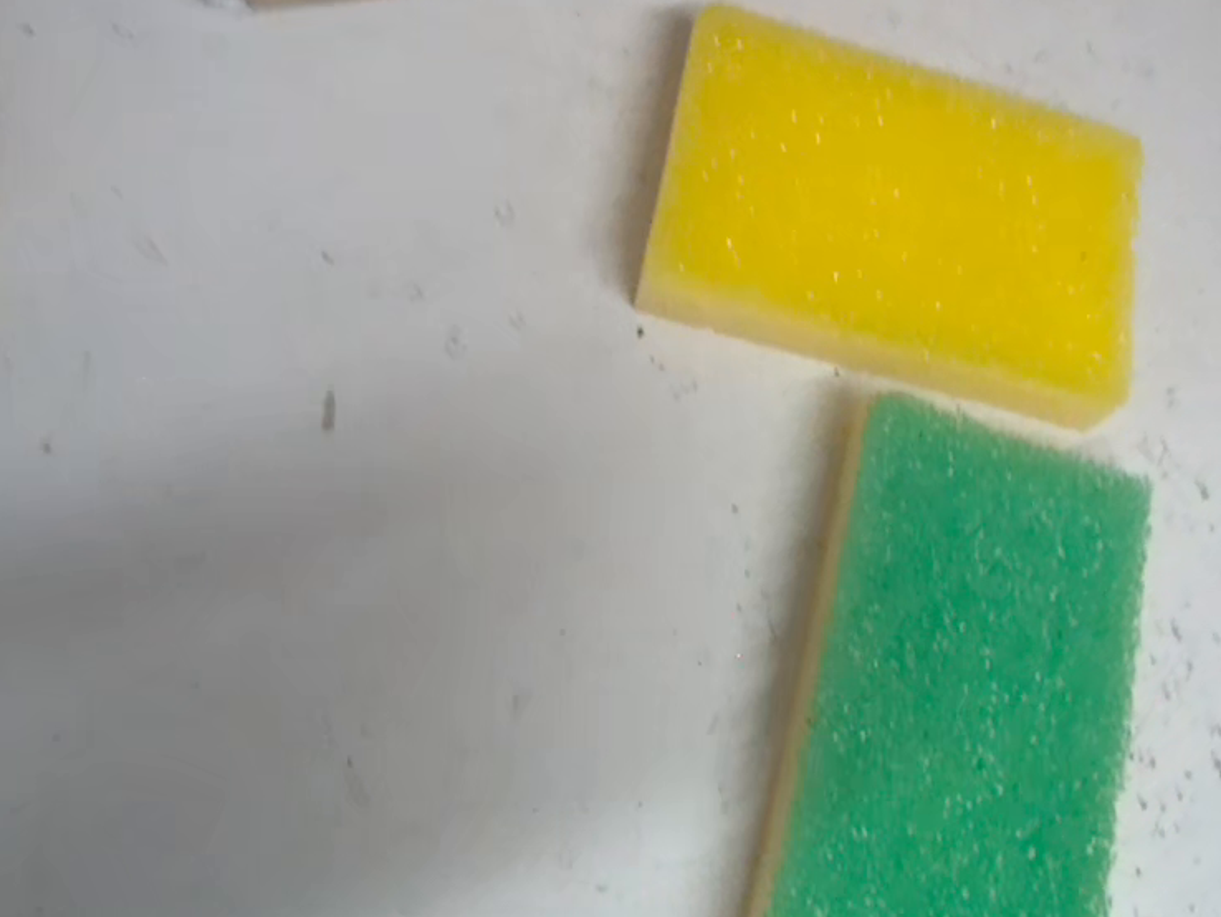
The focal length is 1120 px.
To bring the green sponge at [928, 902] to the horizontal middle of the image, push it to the left.
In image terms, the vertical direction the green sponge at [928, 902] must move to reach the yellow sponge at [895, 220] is up.
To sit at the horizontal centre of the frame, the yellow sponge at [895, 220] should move left.
